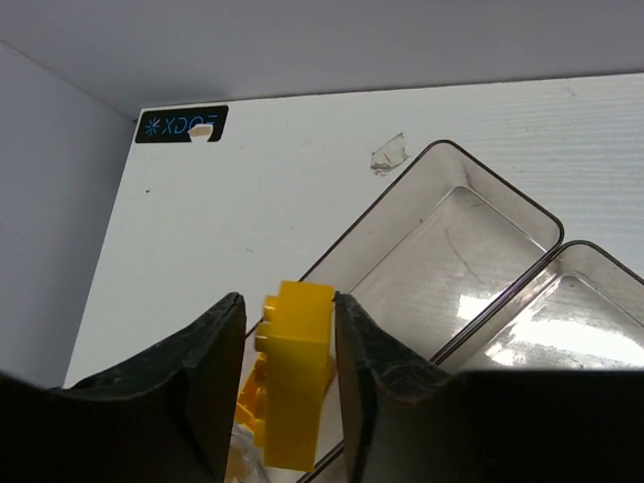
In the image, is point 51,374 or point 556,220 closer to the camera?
point 556,220

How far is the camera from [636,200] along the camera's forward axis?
9.17 inches

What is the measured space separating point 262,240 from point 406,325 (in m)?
0.127

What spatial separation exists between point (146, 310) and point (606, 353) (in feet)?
1.068

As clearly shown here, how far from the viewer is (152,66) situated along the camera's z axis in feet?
1.160

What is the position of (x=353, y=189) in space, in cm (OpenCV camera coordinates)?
(2.2, -3.6, 30.7)

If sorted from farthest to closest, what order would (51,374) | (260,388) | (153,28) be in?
(51,374)
(153,28)
(260,388)

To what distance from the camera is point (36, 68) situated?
38.3cm

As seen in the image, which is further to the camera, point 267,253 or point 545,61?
point 267,253

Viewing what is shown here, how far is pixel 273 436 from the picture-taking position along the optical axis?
0.485ft

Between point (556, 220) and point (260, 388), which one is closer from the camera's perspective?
point (260, 388)

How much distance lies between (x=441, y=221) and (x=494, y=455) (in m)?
0.249

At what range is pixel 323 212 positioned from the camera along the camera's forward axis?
1.025ft

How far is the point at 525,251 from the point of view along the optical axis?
0.247 metres

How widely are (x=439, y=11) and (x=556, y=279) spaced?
0.513 feet

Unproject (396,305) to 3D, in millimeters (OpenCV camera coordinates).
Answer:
(46, 40, 271)

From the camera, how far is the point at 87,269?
44.1 cm

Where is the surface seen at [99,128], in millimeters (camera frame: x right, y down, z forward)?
(-230, -117, 442)

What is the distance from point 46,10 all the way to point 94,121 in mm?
142

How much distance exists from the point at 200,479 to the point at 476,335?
19.0 cm

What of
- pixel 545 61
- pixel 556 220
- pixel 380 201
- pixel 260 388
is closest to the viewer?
pixel 260 388

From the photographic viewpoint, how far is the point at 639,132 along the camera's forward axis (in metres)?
0.241

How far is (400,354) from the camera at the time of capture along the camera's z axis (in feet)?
0.301
